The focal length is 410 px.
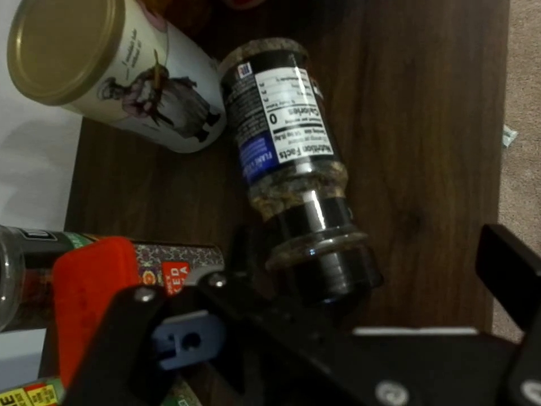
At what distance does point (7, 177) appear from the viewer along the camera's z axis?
1.273 feet

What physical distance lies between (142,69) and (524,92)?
1283 millimetres

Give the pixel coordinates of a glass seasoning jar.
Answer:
(290,129)

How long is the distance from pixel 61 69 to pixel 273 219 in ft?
0.38

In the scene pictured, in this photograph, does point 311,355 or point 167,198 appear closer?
point 311,355

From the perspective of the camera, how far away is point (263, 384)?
0.10 metres

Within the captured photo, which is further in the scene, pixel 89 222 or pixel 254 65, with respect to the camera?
pixel 89 222

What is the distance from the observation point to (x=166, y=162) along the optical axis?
28.8 cm

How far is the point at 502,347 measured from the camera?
89mm

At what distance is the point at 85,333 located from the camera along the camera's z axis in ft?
0.62

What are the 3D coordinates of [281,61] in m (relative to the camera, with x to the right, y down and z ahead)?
(0.006, -0.069, 0.202)

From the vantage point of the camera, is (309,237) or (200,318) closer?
(200,318)

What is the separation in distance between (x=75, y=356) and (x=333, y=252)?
12.4 cm

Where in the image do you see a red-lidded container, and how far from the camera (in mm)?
(90, 282), 191 mm

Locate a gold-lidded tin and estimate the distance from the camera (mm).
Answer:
(127, 79), 195 mm

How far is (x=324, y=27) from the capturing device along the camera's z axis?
0.814 ft

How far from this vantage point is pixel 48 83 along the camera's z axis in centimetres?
19.1

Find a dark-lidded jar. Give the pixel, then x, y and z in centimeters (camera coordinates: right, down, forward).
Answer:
(1, 282), at (-12.2, 3.6, 19.5)

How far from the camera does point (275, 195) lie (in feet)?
0.63

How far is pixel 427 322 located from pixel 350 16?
0.577 feet

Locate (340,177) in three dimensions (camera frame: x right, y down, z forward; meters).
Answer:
(0.034, -0.012, 0.197)
